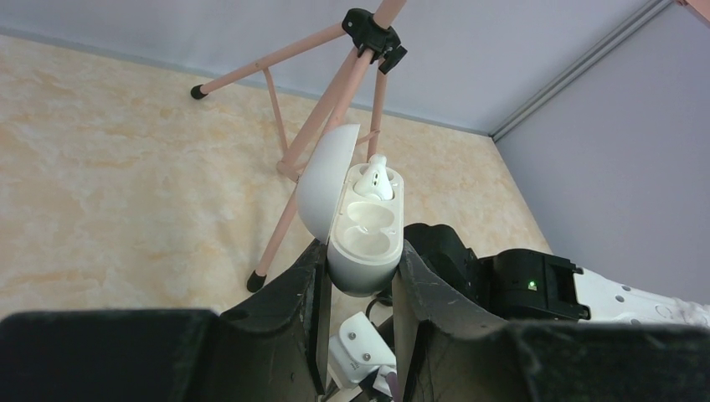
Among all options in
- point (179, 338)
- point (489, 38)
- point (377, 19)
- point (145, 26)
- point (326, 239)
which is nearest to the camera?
point (179, 338)

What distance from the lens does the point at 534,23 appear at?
752 mm

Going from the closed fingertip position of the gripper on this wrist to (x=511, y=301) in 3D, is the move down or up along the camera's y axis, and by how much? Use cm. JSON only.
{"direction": "down", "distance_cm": 6.7}

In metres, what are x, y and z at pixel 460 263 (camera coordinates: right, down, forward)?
(0.089, 0.055, 0.322)

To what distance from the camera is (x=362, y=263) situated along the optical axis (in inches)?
4.23

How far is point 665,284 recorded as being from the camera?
30.03 inches

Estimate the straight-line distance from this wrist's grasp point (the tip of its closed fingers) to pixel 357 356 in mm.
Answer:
169

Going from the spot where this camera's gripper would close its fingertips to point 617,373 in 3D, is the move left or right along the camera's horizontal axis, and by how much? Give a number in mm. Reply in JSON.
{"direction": "right", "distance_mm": 22}

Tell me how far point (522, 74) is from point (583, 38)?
0.151 metres

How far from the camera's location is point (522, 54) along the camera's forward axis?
0.823 metres

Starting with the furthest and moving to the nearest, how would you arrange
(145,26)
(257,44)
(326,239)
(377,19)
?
(257,44) > (145,26) > (377,19) > (326,239)

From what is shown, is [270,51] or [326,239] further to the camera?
[270,51]

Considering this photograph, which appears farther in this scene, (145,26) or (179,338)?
(145,26)

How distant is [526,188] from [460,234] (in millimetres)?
403

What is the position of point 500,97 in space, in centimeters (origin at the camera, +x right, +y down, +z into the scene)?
(36.5, -27.1, 94.5)

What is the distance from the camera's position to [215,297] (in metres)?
0.425

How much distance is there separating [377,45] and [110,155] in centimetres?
35.4

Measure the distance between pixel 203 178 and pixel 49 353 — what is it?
50.6cm

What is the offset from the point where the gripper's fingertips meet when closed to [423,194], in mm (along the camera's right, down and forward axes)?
(127, -32, 588)

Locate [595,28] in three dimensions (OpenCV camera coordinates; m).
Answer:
(0.538, -0.394, 0.820)

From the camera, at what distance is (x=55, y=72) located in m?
0.464

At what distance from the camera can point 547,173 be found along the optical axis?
3.195 feet

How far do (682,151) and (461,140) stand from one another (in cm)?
45.7

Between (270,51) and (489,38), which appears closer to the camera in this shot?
(270,51)

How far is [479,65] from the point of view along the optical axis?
81.5 centimetres

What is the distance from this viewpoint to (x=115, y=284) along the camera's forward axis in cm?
37.9

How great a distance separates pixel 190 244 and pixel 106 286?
96mm
